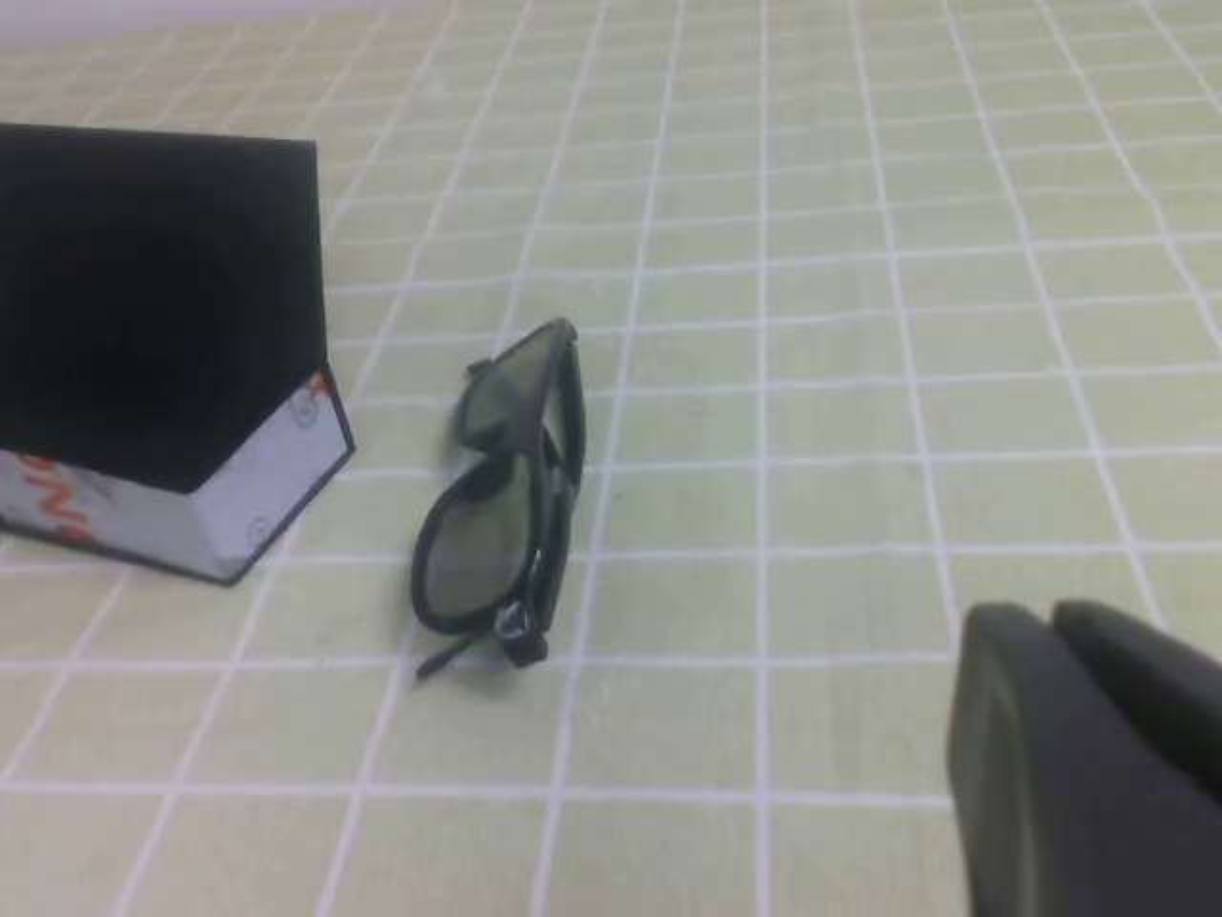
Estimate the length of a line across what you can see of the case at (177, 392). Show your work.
Actual span ~ 13.0 cm
Edges: (177, 134), (177, 570)
Apparent span = 570 - 134 = 436 px
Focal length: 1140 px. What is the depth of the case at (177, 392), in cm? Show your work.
Depth = focal length * actual span / apparent span = 1140 * 13.0 / 436 = 34.0 cm
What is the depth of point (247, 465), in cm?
34.4
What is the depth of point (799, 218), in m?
0.46
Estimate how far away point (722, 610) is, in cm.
30.9
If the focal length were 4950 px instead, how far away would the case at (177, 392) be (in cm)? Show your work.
Depth = focal length * actual span / apparent span = 4950 * 13.0 / 436 = 147.6 cm
